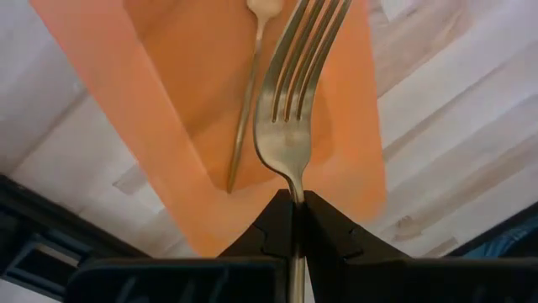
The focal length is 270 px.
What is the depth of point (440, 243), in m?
0.312
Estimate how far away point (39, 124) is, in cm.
18.4
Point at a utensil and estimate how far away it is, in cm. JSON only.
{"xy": [282, 117], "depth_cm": 10.0}
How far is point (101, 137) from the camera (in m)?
0.195
